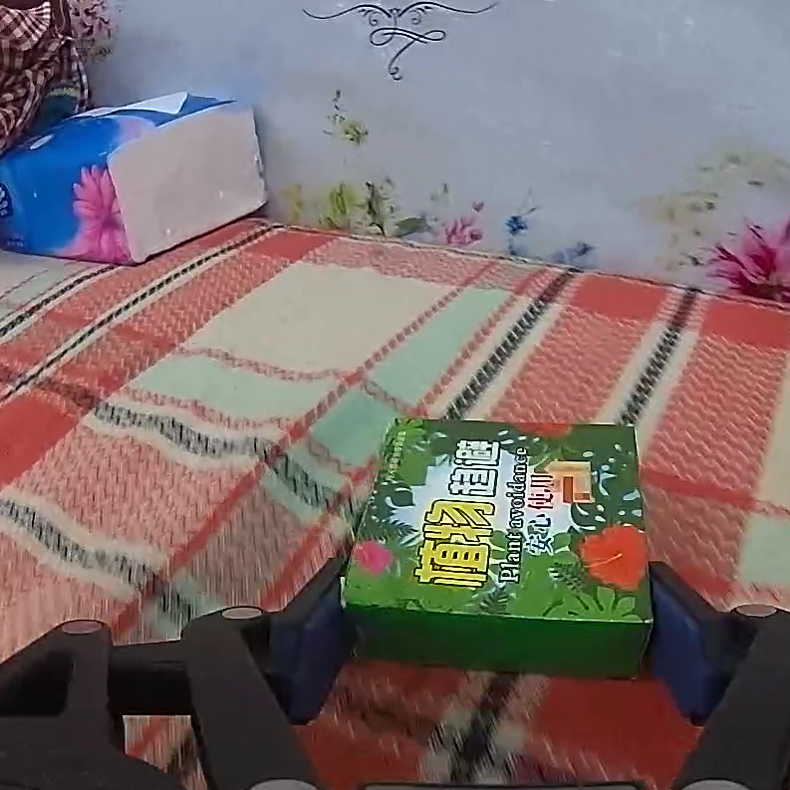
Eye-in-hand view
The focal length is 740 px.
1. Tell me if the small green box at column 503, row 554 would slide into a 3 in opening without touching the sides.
yes
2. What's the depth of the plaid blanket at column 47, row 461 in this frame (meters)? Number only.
0.187
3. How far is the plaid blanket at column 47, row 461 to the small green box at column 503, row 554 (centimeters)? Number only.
14.7
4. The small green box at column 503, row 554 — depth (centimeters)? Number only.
12.9
